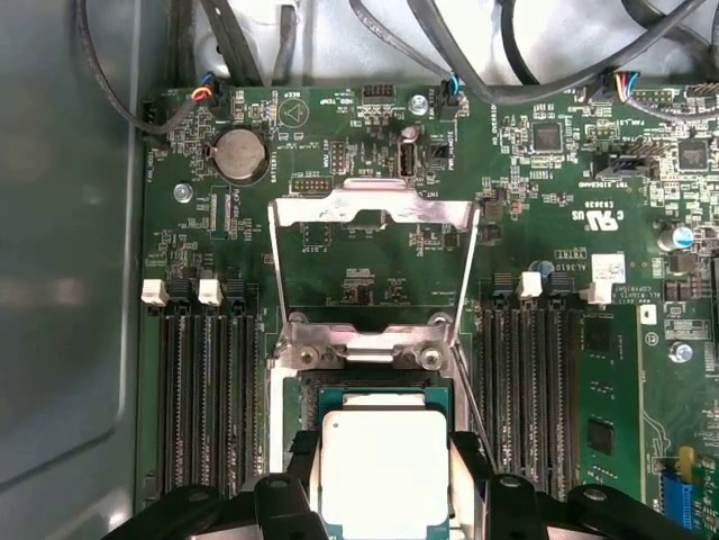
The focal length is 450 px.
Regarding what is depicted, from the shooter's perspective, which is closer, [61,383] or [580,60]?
[61,383]

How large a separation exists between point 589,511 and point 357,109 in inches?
6.05

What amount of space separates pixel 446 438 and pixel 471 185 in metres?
0.096

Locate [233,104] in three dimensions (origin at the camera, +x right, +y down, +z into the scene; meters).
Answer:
(-0.050, -0.070, 0.181)

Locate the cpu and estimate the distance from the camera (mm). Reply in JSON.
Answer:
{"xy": [384, 466], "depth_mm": 152}

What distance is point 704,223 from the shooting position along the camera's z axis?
0.175 m

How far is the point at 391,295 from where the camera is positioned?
0.174 m

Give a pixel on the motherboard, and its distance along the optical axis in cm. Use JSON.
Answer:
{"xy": [629, 372], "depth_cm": 14.1}

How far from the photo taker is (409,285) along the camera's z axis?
0.175 m

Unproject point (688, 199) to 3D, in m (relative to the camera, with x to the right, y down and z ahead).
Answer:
(0.132, -0.030, 0.175)

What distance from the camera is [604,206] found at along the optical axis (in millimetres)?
176

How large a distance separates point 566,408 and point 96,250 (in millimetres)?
178

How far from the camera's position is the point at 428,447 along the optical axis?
0.498 ft

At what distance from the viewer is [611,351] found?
148mm

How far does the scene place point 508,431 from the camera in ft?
0.552

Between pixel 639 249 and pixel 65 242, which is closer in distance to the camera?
pixel 65 242

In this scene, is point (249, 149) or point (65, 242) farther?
point (249, 149)

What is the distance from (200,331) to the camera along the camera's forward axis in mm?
171
